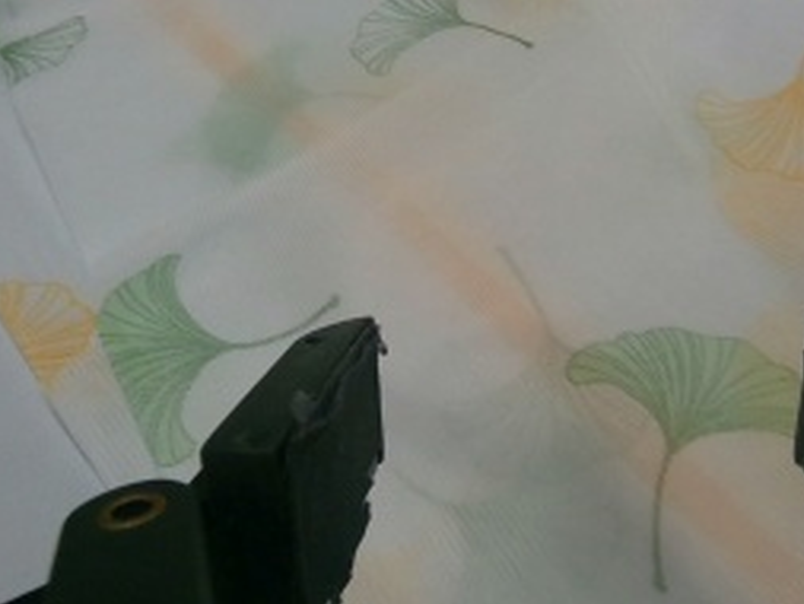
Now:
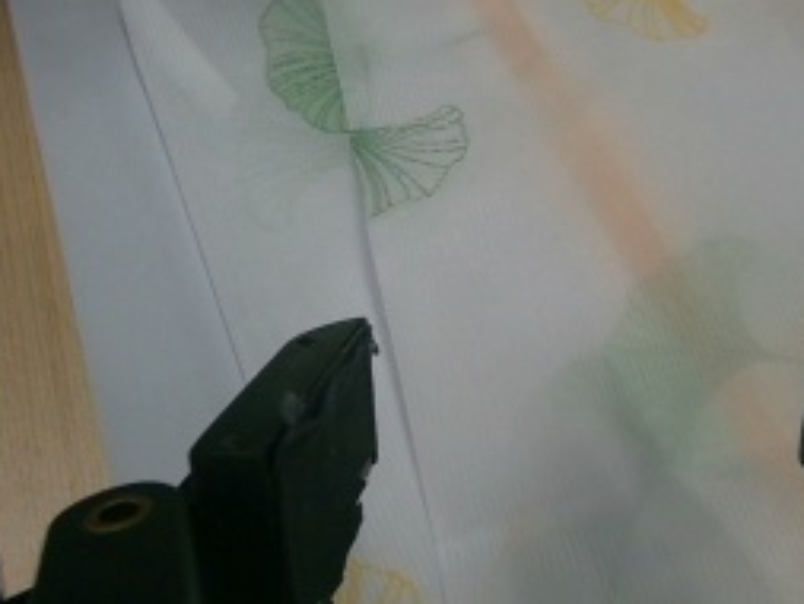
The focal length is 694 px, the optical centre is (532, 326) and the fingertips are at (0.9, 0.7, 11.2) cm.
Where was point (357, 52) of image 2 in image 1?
[5, 5]
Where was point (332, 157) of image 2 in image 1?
out of view
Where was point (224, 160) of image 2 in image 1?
out of view
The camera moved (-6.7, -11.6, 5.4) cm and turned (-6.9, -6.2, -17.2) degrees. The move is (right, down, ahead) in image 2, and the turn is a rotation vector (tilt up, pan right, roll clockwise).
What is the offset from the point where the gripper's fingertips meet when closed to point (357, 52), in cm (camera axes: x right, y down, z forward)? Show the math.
Same point in image 1: (5, 5)
Lens distortion: small
Without the rotation = (5, 5) rotated by (6.9, 6.2, 17.2) degrees = (207, -212)
Disparity in y = -212 - 52 = -264 px
Pixels from centre = -212 - 326 = -538 px
Depth = (focal length * move down - pixels from centre * move ahead) / disparity = (694 * (-11.6) - (-538) * 5.4) / (-264) = (-8050.4 - (-2905.2)) / (-264) = -5145.2 / (-264) = 19.5 cm
Right of the camera = (x - centre x) * depth / focal length = (357 - 532) * 19.5 / 694 = -4.9 cm
Down from the camera = (y - centre y) * depth / focal length = (52 - 326) * 19.5 / 694 = -7.7 cm
From the fingertips = (right, down, depth) - fingertips = (-4.9, -7.7, 19.5) - (0.9, 0.7, 11.2) = (-5.8, -8.4, 8.3) cm
Is that point where the fingertips would close? no
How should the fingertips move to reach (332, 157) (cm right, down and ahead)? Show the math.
Same point in image 1: out of view, so can't triangulate
Depth ≈ 17.5 cm
Right of the camera = (x - centre x) * depth / focal length = (332 - 532) * 17.5 / 694 = -5.0 cm
Down from the camera = (y - centre y) * depth / focal length = (157 - 326) * 17.5 / 694 = -4.3 cm
From the fingertips = (right, down, depth) - fingertips = (-5.0, -4.3, 17.5) - (0.9, 0.7, 11.2) = (-5.9, -5.0, 6.3) cm
Is that point where the fingertips would close? no
